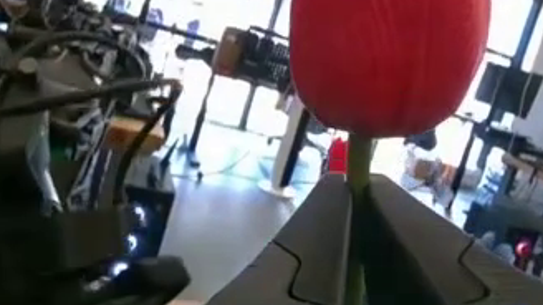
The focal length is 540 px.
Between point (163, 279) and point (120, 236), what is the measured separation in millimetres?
52

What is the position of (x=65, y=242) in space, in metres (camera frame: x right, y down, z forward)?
(-0.124, 0.054, 0.341)

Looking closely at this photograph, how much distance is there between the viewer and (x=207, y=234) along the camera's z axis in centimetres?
300.0

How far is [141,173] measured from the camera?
87.24 inches

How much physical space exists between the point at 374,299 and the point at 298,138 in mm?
3906

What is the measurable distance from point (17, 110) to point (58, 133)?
0.213 ft

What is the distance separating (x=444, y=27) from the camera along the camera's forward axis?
8.9cm

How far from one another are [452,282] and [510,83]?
4.15m

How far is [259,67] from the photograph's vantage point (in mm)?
3698

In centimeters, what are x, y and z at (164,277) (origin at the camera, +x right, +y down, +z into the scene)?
(-7.4, 8.6, 39.1)

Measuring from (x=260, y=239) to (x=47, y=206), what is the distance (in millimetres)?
2786

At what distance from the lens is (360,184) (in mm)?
101

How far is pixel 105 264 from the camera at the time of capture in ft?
1.18

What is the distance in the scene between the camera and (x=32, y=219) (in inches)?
13.86

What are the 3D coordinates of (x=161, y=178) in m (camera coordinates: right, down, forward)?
(-0.436, 0.098, 2.215)

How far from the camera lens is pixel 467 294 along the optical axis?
6.1 cm

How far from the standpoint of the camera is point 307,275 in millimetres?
66
